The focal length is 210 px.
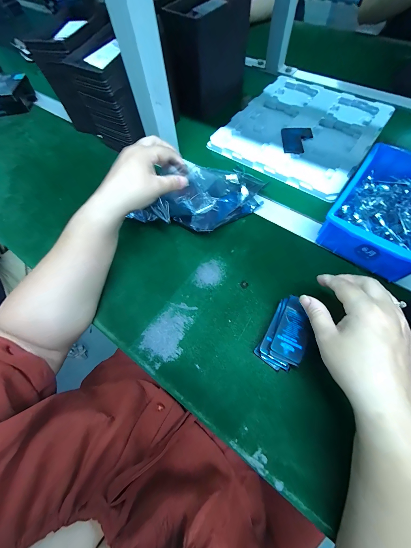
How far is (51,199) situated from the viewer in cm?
40.9

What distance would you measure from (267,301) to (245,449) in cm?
17.3

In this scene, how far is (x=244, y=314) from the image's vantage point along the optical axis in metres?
0.292

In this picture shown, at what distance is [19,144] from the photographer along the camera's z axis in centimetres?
50.1

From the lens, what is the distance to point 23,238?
0.371 m

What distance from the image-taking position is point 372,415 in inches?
6.17

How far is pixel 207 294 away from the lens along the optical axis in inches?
12.11

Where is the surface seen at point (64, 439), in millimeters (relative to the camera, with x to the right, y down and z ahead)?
(-134, 158, 201)

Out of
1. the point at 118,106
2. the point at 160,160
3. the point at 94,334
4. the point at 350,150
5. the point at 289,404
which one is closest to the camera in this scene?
the point at 289,404

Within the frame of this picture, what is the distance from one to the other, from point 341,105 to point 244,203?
15.78 inches

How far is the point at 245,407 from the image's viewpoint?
9.57 inches

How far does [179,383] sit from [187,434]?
9.0 centimetres

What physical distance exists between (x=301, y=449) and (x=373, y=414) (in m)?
0.105

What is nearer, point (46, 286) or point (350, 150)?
point (46, 286)

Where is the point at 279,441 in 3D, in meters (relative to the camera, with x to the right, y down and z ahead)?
(0.079, 0.180, 0.227)

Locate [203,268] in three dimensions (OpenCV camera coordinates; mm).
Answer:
(-3, -8, 326)

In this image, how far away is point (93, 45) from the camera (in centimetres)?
36.3

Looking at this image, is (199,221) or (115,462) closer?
(115,462)

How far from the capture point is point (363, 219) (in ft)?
0.995

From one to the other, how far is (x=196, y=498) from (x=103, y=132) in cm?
66.5

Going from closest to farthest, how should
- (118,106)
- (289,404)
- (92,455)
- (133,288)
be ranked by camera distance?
(92,455), (289,404), (133,288), (118,106)

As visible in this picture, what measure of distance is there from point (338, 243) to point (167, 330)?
27.3 centimetres

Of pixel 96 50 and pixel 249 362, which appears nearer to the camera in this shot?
pixel 249 362
